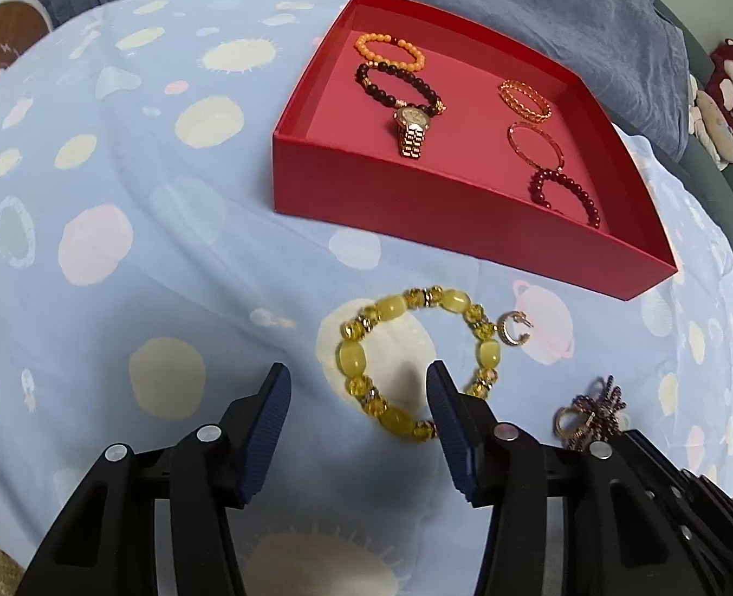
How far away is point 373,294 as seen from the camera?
0.477ft

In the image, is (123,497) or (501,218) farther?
(501,218)

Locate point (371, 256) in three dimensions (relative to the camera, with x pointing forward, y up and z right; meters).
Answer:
(0.152, 0.019, 0.002)

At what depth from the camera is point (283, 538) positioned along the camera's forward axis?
0.098m

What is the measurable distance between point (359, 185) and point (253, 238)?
0.053m

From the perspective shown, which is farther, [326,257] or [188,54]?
[188,54]

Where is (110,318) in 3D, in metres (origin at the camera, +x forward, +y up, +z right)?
(0.112, -0.010, -0.109)

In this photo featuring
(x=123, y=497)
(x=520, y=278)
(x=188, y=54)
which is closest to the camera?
(x=123, y=497)

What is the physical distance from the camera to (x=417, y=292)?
0.484ft

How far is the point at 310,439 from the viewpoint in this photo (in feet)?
0.380

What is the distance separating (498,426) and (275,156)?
0.117m

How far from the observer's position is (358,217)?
0.480 ft

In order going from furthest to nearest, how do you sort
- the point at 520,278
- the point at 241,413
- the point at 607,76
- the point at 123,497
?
1. the point at 607,76
2. the point at 520,278
3. the point at 241,413
4. the point at 123,497

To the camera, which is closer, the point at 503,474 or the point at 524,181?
the point at 503,474

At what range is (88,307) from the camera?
11.0 centimetres

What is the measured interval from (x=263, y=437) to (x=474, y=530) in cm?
10.2

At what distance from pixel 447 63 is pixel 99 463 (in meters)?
0.354

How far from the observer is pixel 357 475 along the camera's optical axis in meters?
0.114

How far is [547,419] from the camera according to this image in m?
0.141

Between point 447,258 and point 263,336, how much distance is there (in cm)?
9.4

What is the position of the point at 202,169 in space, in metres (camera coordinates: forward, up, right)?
(0.150, 0.066, -0.085)

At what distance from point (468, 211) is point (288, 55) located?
0.660 feet

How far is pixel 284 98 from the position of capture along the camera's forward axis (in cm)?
18.4
